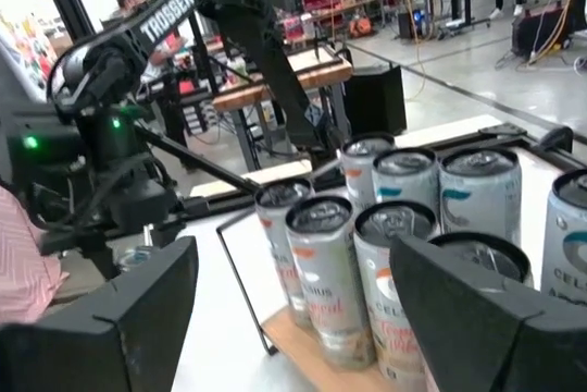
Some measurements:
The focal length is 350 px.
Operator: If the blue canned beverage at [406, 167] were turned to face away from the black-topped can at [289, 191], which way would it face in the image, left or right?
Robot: Right.
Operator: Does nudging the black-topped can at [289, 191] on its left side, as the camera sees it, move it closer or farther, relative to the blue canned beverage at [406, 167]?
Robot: Closer.
